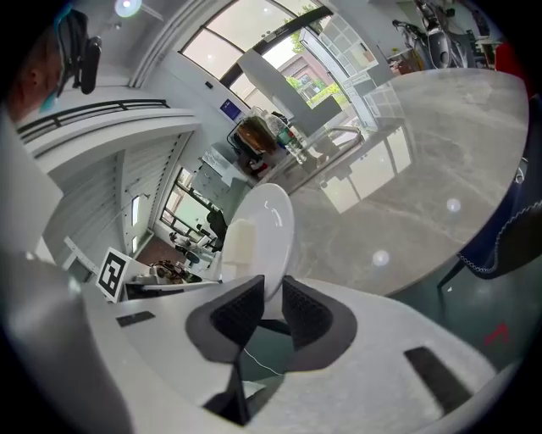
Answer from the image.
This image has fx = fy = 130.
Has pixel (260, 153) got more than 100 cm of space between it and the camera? Yes
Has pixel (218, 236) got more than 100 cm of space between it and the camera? Yes
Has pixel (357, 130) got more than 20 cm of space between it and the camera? Yes
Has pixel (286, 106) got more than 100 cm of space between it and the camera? Yes
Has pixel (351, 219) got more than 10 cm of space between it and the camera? Yes
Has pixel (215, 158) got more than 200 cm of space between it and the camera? Yes
